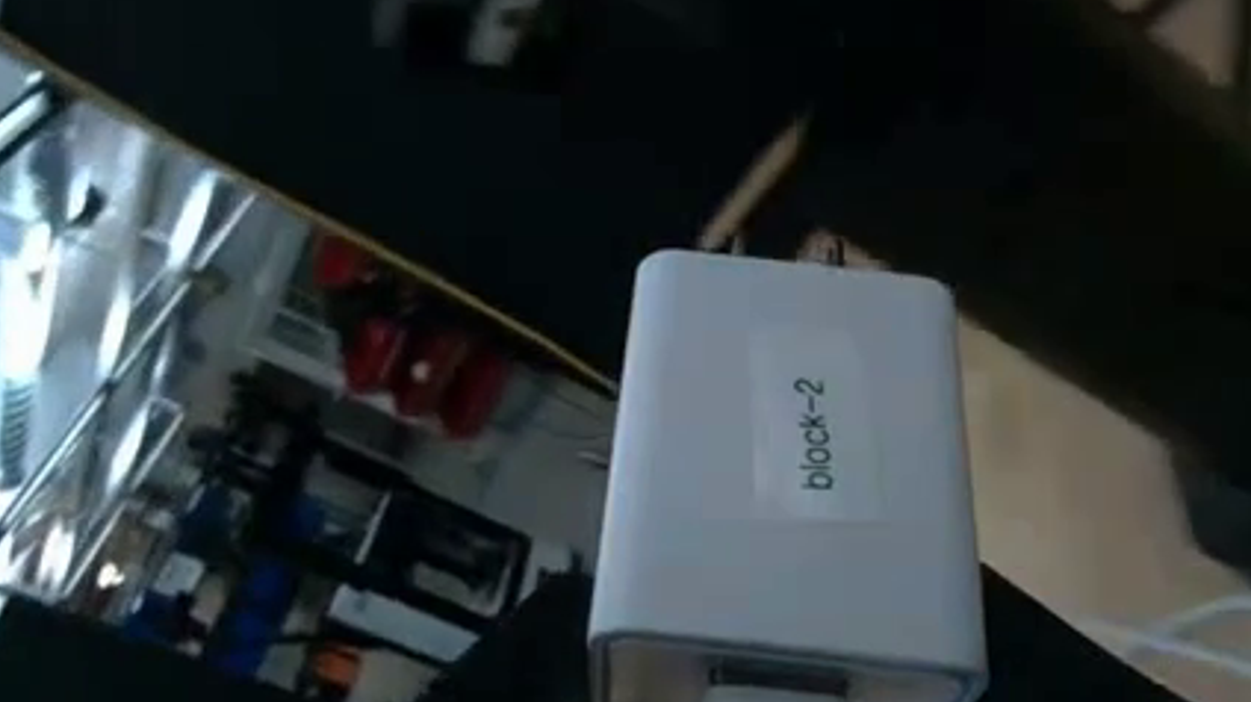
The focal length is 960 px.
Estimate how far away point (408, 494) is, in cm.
336.4
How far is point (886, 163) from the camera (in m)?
0.18
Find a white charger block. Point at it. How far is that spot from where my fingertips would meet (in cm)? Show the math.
Where the fingertips would meet: pixel (751, 613), depth ≈ 11.0 cm
White charger block: pixel (789, 526), depth ≈ 8.7 cm
Ahead = object depth − fingertip depth = 8.7 − 11.0 = -2.3 cm
Right of the fingertips ≈ 0.1 cm
Down from the fingertips ≈ -1.2 cm
Total distance = √(ahead² + right² + down²) = √((-2.3)² + 0.1² + (-1.2)²) = 2.6 cm
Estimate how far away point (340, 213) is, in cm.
137.1
